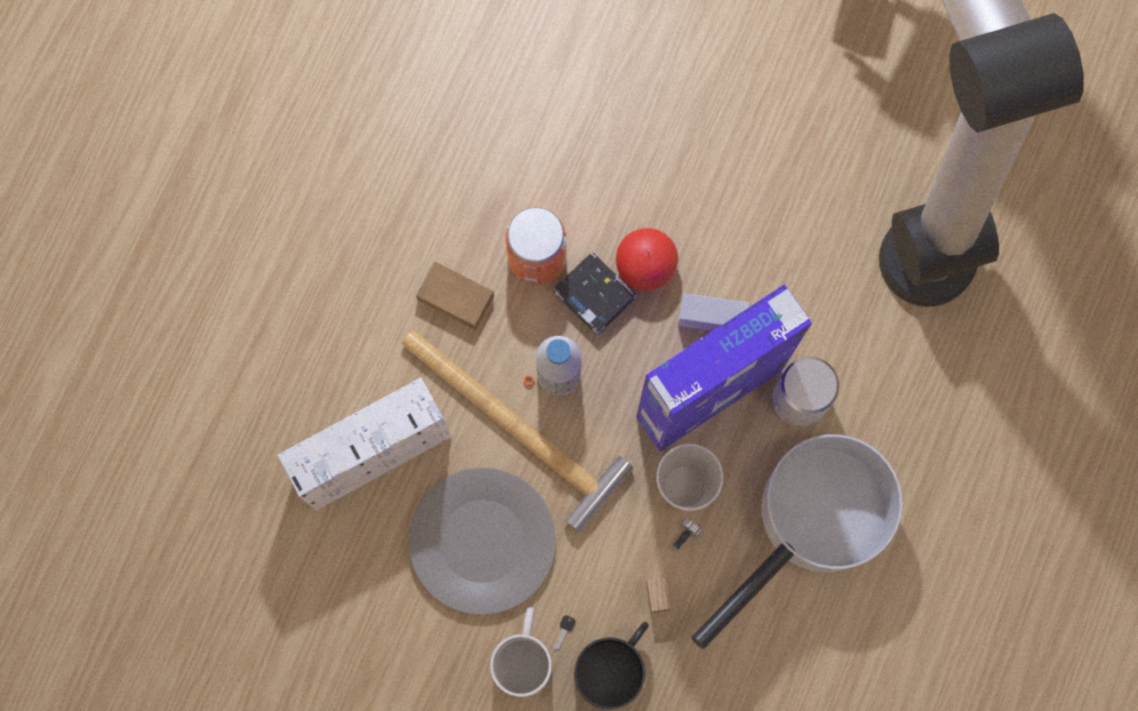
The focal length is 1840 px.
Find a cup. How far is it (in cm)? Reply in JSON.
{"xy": [689, 476], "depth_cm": 241.0}
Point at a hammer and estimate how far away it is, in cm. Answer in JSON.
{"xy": [527, 435], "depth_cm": 239.9}
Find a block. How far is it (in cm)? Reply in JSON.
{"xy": [708, 311], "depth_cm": 241.3}
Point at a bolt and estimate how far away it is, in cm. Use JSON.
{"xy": [686, 533], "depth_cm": 238.2}
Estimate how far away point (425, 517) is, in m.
2.392
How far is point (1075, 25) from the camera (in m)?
2.534
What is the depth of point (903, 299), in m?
2.454
